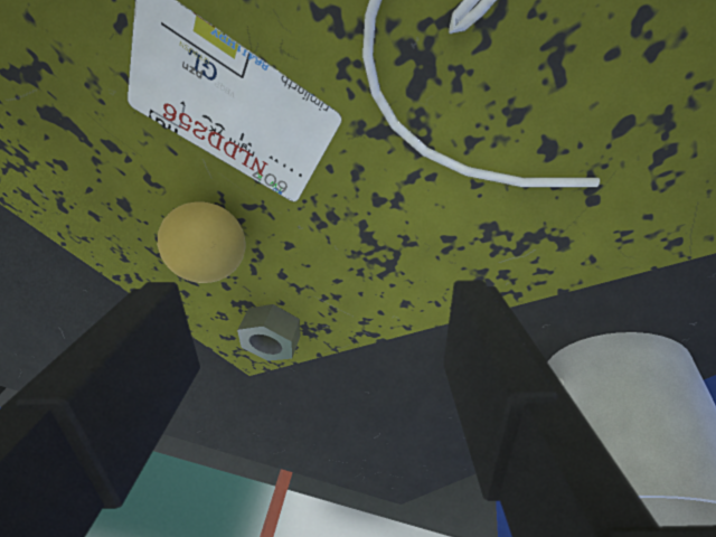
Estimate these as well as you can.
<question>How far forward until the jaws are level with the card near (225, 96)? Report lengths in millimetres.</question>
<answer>Approximately 108 millimetres.</answer>
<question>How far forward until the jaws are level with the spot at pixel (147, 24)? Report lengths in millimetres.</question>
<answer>Approximately 104 millimetres.</answer>
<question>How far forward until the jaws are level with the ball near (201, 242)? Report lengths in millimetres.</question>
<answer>Approximately 96 millimetres.</answer>
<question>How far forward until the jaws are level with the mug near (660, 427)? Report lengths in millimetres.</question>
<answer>Approximately 52 millimetres.</answer>
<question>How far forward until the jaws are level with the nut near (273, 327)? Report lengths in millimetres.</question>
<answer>Approximately 137 millimetres.</answer>
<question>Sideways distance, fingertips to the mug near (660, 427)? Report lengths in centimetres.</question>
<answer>Right 15.9 centimetres.</answer>
